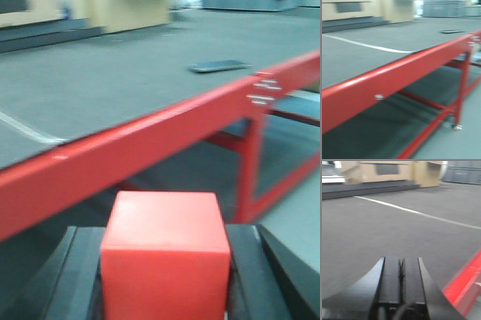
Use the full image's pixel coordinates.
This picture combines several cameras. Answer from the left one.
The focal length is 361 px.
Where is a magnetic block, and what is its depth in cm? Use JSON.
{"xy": [163, 269], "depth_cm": 9.6}
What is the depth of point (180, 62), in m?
1.142
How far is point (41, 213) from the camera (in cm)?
59.4
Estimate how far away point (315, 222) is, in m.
1.578
